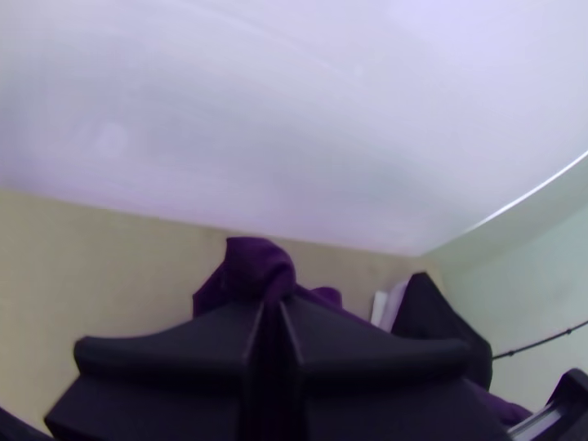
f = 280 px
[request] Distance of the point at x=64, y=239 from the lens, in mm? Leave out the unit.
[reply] 238
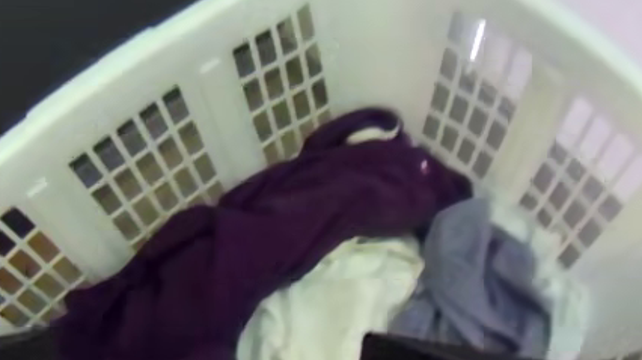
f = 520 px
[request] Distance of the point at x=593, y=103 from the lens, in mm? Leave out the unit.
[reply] 339
